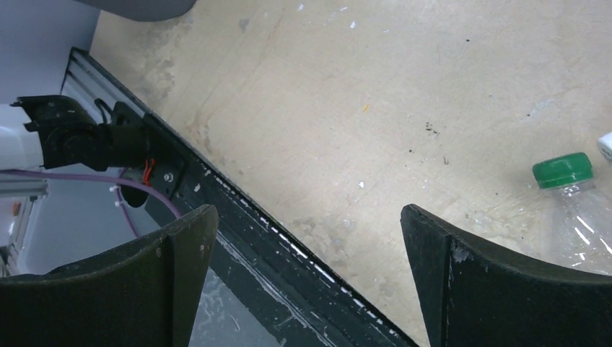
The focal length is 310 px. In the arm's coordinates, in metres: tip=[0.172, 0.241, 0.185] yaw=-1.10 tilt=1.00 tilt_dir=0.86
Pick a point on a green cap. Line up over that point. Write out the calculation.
Green cap: pixel (564, 170)
Spot straight below the gripper: (402, 194)
Error right in the image ≈ 0.117 m
Error up in the image ≈ 0.021 m
Image right, in the arm's axes = (cos(yaw), sin(yaw)) = (cos(-1.10), sin(-1.10)) = (0.454, -0.891)
Image up, in the arm's axes = (-sin(yaw), cos(yaw)) = (0.891, 0.454)
Move = error right · image right + error up · image up = 0.117 · (0.454, -0.891) + 0.021 · (0.891, 0.454) = (0.072, -0.095) m
Target = tip + move = (0.172, 0.241) + (0.072, -0.095) = (0.244, 0.146) m
Length of the move = √(0.072² + (-0.095)²) = 0.119 m
Lined up before the move (within 0.02 m)? 0.119 ≥ 0.02, so no
